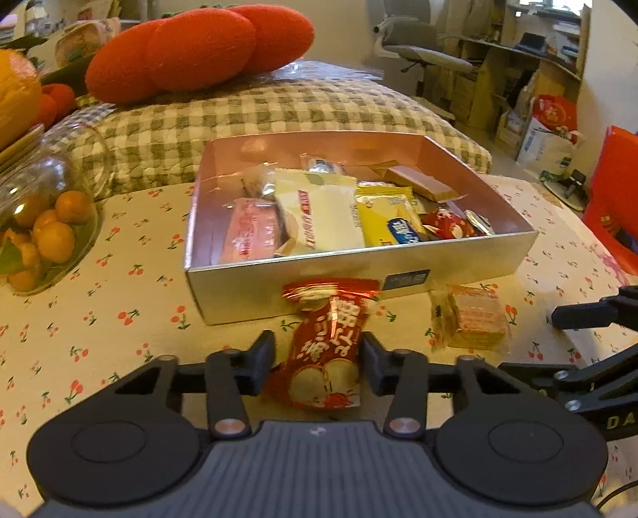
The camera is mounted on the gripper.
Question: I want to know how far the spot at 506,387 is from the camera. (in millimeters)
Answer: Around 70 mm.

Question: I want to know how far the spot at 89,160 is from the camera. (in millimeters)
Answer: Around 244 mm.

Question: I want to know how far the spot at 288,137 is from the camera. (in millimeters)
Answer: Around 290 mm.

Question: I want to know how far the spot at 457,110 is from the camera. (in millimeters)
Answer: Around 1870 mm.

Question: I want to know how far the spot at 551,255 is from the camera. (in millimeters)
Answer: Around 243 mm.

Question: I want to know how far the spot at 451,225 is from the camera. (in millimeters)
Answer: Around 189 mm.

